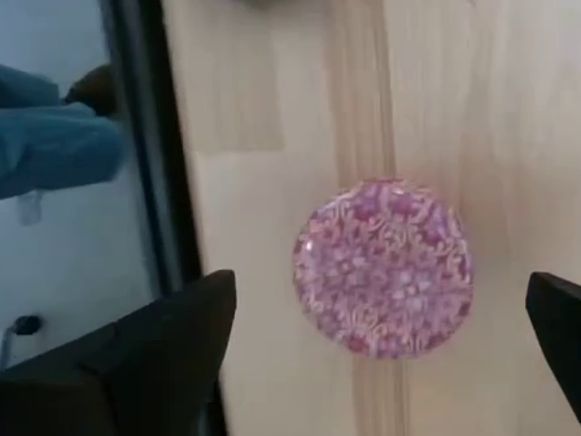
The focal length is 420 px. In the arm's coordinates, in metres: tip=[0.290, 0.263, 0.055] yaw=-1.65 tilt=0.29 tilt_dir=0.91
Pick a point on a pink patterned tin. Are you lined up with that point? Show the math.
Pink patterned tin: pixel (383, 267)
Spot straight below the gripper: (401, 258)
Offset right in the image: about -0.006 m
Offset up in the image: about -0.003 m
Image right, in the arm's axes = (cos(yaw), sin(yaw)) = (cos(-1.65), sin(-1.65)) = (-0.079, -0.997)
Image up, in the arm's axes = (-sin(yaw), cos(yaw)) = (0.997, -0.079)
Move = offset right * image right + offset up * image up = -0.006 * (-0.079, -0.997) + (-0.003) * (0.997, -0.079) = (-0.003, 0.006) m
New position = tip + move = (0.290, 0.263) + (-0.003, 0.006) = (0.287, 0.269) m
Length of the move = sqrt((-0.003)^2 + 0.006^2) = 0.007 m
Lined up (within 0.02 m)? 0.007 < 0.02, so yes
